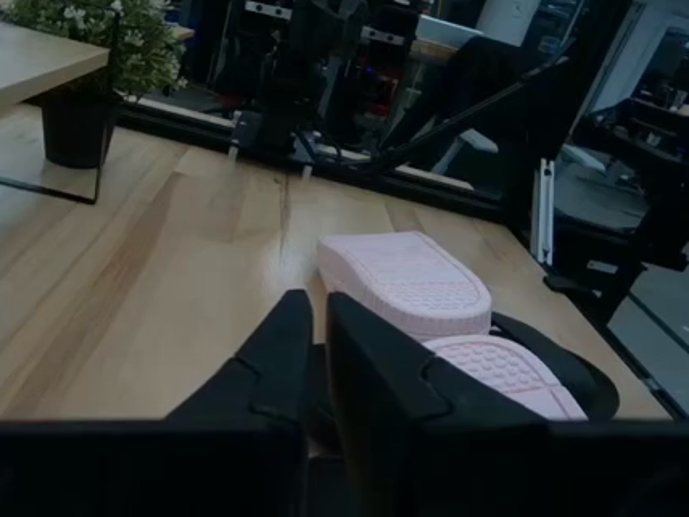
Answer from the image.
### Find the left/right offset of the textured footbed seen at (390, 269) relative to the tips of the gripper. No need to be exact. Write numbers in words.
right three inches

### How far ahead, along the approach direction, is the textured footbed seen at (390, 269) from the gripper fingers? No need to be exact. Write numbers in words.
nine inches

